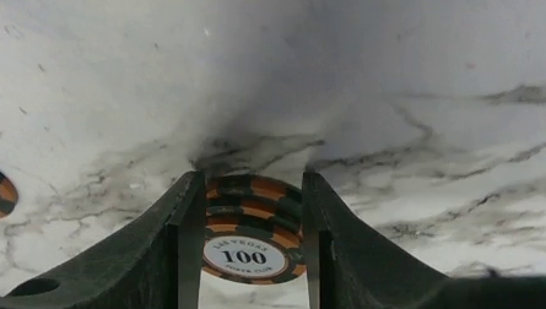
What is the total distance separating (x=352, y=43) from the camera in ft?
0.359

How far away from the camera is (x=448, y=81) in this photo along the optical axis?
0.375ft

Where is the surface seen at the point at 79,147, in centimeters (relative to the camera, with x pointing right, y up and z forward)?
(-5.5, 0.2, 15.2)

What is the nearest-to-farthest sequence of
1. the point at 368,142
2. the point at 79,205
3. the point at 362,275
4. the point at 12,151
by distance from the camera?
the point at 362,275 < the point at 368,142 < the point at 12,151 < the point at 79,205

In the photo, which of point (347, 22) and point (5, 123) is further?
point (5, 123)

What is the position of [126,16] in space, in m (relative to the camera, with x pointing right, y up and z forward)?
(-0.031, 0.029, 0.111)

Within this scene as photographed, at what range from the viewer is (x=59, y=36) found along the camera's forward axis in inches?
4.66

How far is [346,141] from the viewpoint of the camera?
135 mm

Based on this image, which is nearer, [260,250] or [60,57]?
[60,57]

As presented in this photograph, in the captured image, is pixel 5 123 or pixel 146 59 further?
pixel 5 123

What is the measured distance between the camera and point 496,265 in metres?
0.175

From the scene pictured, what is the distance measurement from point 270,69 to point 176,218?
0.127ft

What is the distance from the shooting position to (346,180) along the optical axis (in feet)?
0.487

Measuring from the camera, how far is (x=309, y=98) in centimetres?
12.4

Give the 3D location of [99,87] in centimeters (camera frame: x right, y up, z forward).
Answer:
(-4.3, 1.7, 13.0)

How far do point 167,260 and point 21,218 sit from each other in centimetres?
11.9

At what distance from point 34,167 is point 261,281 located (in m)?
0.085

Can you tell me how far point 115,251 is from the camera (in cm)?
9.1

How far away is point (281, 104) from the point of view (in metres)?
0.127

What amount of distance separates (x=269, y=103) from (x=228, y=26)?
0.024 m

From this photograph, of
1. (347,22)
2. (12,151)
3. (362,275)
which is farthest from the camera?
(12,151)

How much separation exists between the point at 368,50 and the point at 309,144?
0.035m

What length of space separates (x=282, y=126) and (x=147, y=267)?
58 mm
